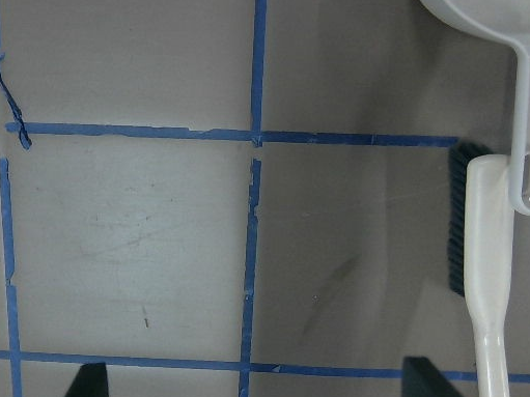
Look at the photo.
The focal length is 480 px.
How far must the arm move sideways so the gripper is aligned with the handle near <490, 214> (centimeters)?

right 21.4 cm

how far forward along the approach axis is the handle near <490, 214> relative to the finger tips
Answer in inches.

9.6 in

